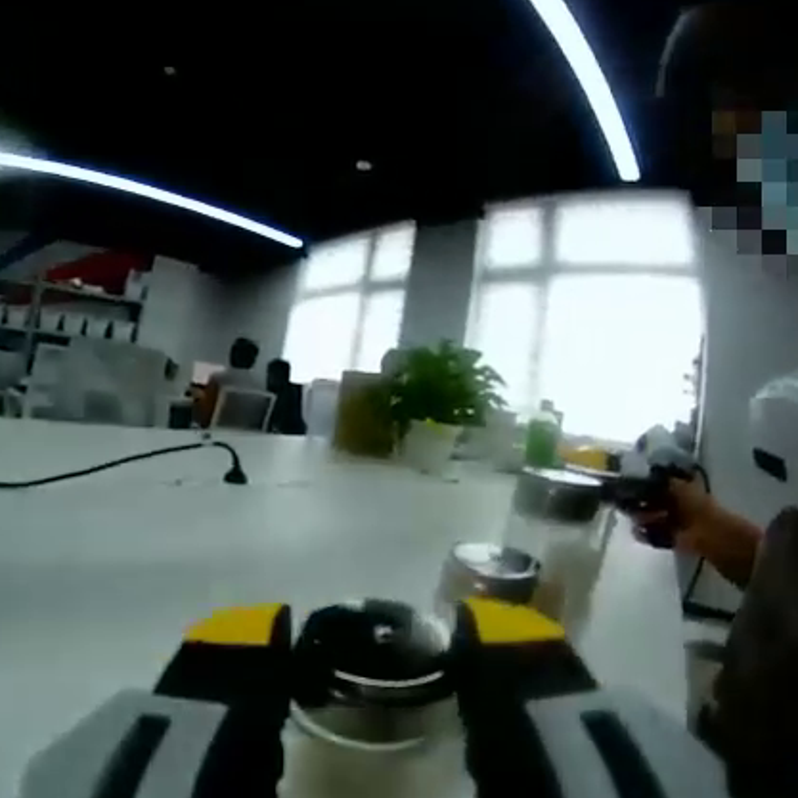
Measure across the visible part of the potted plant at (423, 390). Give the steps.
Physical size ≈ 28.5 cm
Endpoints: (392, 363), (464, 426)
Size in pixels = √((464 − 392)² + (426 − 363)²) = 96 px
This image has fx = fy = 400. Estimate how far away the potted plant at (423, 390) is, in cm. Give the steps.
Depth = focal length × physical size ÷ size in pixels = 400 × 28.5 ÷ 96 = 118.8 cm
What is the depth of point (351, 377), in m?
1.28
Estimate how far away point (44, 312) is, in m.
3.26
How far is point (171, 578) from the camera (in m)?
0.26
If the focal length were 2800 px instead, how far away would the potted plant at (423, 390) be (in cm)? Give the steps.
Depth = focal length × physical size ÷ size in pixels = 2800 × 28.5 ÷ 96 = 831.2 cm
